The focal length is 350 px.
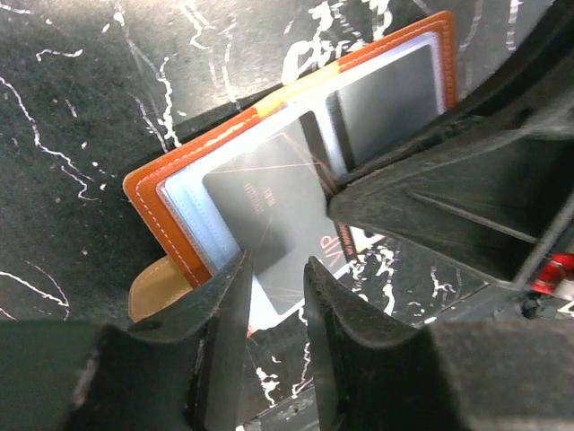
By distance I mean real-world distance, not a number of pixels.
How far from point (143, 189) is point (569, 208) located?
14.4 cm

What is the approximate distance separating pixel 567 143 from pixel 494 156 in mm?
20

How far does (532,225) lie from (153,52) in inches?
5.84

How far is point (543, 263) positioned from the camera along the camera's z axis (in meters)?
0.13

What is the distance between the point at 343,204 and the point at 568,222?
78 millimetres

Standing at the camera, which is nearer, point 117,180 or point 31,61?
point 31,61

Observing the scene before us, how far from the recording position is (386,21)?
15.1cm

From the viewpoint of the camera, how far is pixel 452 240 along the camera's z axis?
5.79 inches

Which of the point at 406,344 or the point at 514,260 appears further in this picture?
the point at 514,260

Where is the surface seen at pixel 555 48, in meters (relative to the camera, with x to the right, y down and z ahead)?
(0.091, -0.056, 0.115)

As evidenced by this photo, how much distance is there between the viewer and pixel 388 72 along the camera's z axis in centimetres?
15.0

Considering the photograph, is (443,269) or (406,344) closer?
(406,344)

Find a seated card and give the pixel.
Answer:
[395,99]

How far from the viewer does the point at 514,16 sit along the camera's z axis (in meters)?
0.18

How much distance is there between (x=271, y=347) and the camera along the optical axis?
0.21 meters

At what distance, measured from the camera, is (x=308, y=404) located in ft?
0.85

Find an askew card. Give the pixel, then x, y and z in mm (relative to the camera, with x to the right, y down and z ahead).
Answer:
[265,202], at (-7, -7, 150)

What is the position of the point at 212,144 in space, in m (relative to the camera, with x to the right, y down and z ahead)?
(-0.026, -0.028, 0.134)

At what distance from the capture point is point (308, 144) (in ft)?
0.49
